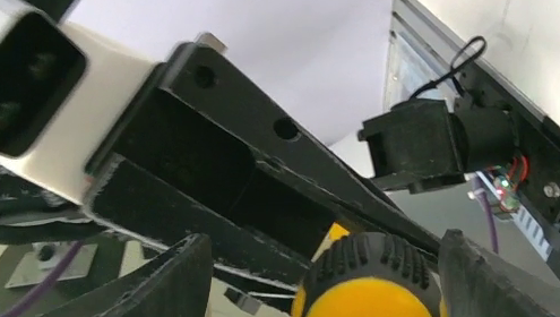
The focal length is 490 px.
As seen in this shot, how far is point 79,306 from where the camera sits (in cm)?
9.0

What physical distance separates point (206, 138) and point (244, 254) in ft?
0.138

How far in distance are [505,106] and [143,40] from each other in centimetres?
49.4

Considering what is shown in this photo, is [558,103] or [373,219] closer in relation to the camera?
[373,219]

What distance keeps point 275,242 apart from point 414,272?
0.192ft

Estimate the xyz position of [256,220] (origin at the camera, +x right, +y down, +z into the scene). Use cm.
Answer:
(-0.9, 2.1, 17.0)

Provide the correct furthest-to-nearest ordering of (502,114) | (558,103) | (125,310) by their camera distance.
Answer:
(502,114) → (558,103) → (125,310)

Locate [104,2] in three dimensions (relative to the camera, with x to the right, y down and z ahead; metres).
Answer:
(-0.229, -0.203, 0.663)

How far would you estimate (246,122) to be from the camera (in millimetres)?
171

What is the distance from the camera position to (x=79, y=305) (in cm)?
9.0

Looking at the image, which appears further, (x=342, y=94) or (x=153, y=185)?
(x=342, y=94)

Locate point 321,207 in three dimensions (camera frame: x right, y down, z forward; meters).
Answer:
(0.014, 0.017, 0.168)

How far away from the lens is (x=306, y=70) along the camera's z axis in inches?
30.70

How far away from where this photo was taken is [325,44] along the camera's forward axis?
752mm

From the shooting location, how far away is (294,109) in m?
0.830

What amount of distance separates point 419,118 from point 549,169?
0.125 meters

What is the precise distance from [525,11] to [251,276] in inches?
15.06

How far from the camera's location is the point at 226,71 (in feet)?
0.567

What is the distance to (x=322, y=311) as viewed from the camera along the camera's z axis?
0.113 metres

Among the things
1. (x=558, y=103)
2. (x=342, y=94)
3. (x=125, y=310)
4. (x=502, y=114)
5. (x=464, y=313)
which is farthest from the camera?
(x=342, y=94)

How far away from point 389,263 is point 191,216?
0.246 feet

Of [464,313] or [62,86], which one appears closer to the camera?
[464,313]

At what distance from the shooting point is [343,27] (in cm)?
73.7
